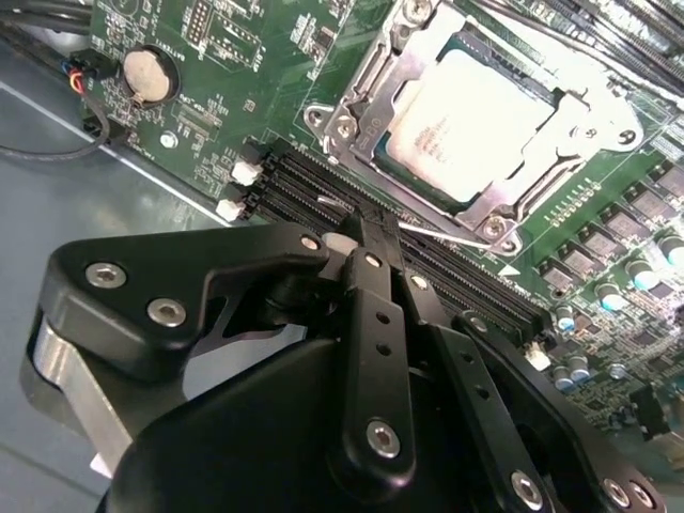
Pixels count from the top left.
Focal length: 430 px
How much farther off is the point at (156, 18) than the point at (284, 434)?
10 cm
How much farther off is the point at (496, 319) than the point at (88, 294)?
13 cm
How much farther off is the point at (19, 184) than the point at (118, 328)?
10 cm
I want to know how far the point at (592, 228) is from the camera.
16 cm
Checking: how far is the point at (19, 184) from the point at (88, 294)?
13 cm
What's the spatial distance between the point at (156, 18) and the point at (118, 328)?
14 cm
